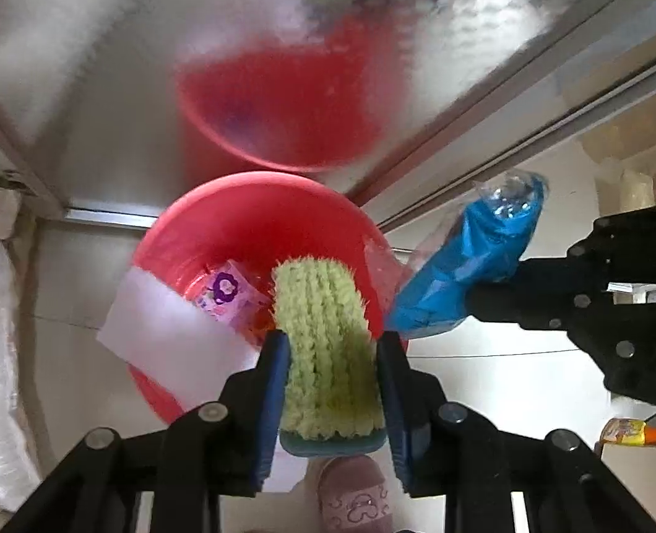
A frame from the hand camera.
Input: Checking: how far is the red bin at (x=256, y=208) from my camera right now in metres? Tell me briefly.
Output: Estimated at 0.31 m.
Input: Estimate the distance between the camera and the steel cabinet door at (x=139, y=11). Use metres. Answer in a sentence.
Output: It's roughly 0.12 m from the lens.
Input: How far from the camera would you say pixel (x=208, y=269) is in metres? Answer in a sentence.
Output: That's 0.40 m.
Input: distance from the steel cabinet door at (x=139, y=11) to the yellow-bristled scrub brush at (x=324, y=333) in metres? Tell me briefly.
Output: About 0.15 m apart.
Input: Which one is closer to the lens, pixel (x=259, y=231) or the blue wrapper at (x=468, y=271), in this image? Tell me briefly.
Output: Going with the blue wrapper at (x=468, y=271).
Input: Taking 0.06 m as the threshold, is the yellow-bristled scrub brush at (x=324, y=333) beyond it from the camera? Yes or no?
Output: yes
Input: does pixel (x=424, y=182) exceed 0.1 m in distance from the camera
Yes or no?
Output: yes
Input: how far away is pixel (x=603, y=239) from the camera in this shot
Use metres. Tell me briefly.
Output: 0.11 m, roughly.
